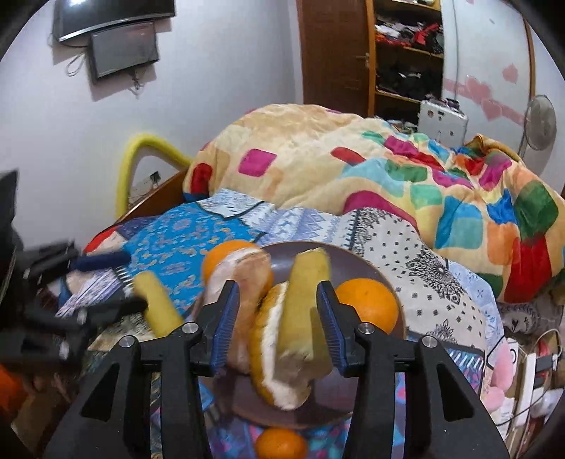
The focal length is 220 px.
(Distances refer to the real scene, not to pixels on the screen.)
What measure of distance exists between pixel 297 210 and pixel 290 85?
244.0 cm

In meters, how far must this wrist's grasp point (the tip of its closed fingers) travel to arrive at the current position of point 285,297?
0.027

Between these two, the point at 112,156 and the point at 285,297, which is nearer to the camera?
the point at 285,297

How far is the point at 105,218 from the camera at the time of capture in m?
0.937

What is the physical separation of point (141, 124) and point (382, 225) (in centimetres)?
128.8

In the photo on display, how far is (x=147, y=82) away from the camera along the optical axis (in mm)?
862

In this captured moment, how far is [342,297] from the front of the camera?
0.523 feet

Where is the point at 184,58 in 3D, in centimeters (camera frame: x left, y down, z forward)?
(59.3, -113.4, 97.5)

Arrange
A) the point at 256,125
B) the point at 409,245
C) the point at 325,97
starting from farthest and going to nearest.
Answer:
the point at 325,97 → the point at 256,125 → the point at 409,245

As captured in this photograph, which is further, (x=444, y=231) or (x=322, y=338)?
(x=444, y=231)

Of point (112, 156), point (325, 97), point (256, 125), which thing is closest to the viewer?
point (256, 125)

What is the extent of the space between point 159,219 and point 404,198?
1.562ft

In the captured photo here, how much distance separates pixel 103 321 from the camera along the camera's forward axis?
9.7 centimetres

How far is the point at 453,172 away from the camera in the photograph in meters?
0.577

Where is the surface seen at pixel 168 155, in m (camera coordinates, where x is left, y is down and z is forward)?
(0.681, -0.497, 1.204)

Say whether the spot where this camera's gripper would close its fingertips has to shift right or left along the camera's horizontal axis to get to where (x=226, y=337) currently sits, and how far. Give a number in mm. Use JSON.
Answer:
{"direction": "left", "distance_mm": 22}

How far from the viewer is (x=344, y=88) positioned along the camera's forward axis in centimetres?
197.4

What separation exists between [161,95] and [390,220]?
136.2 cm

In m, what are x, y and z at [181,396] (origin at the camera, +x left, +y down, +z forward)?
(0.026, 0.045, 0.045)

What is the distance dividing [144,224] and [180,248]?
0.324m

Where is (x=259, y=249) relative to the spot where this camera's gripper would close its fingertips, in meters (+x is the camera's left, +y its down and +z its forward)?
(0.014, -0.024, 0.044)

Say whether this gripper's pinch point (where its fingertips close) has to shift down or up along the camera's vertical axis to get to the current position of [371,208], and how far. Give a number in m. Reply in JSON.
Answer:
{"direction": "up", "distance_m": 0.080}

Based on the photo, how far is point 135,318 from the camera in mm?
203

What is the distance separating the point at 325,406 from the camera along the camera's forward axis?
121 millimetres

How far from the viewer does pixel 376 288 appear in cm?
15.8

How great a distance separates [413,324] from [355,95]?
8.290 feet

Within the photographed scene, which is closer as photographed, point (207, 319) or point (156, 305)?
point (207, 319)
